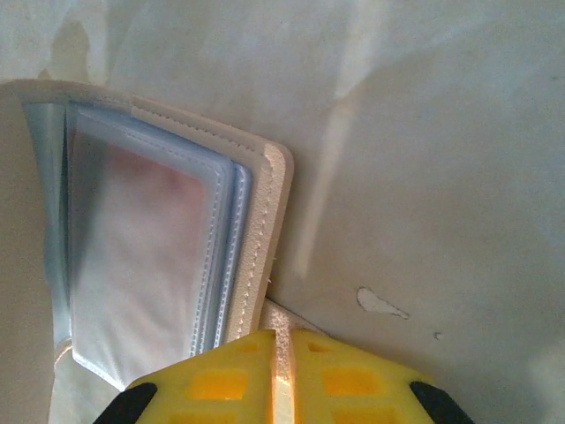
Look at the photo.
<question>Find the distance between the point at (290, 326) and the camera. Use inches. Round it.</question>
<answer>About 4 in.</answer>
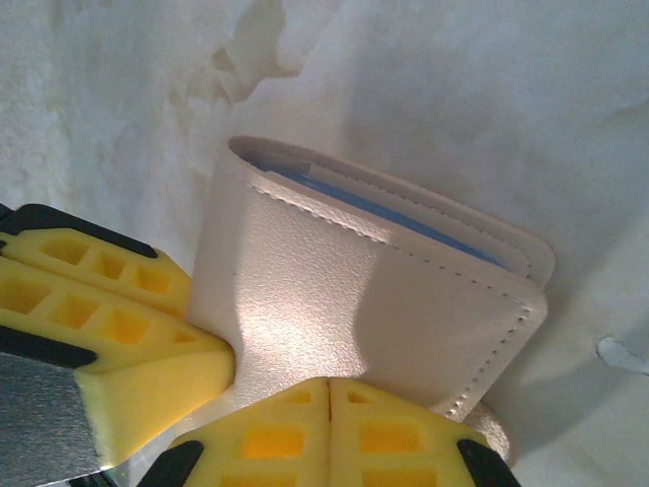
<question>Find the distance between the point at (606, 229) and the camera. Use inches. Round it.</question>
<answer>About 3 in.</answer>
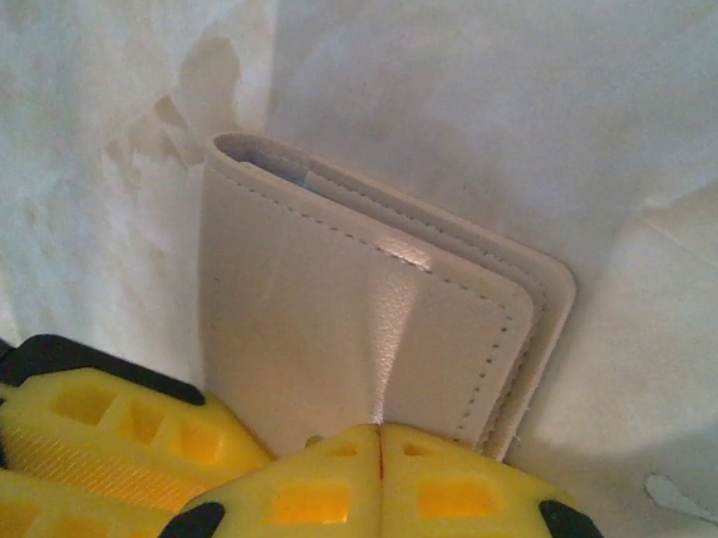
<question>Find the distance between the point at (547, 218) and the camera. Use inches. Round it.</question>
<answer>About 3 in.</answer>
